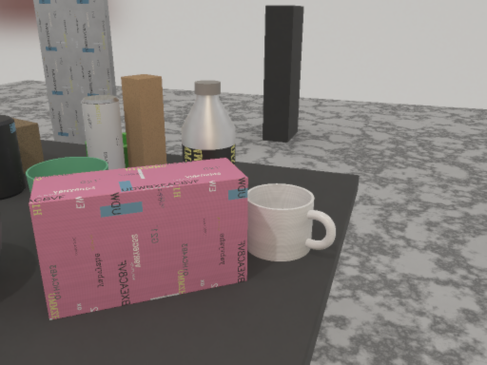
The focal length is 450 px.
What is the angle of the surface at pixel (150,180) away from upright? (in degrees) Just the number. 90
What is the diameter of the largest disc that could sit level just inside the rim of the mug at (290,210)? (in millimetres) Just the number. 71
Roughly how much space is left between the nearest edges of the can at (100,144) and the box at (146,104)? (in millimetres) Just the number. 12
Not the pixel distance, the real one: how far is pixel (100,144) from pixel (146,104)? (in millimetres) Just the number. 91
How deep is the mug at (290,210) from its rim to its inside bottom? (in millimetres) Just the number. 57
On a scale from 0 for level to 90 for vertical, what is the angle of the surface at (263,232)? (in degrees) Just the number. 90
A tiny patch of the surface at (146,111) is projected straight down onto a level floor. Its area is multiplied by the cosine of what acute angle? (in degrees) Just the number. 90
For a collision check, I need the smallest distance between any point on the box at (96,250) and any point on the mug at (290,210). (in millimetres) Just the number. 22
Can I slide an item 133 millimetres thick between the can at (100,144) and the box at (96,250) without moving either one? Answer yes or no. yes
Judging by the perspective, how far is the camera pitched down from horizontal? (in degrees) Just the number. 21
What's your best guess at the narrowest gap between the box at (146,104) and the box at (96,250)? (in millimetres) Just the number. 252
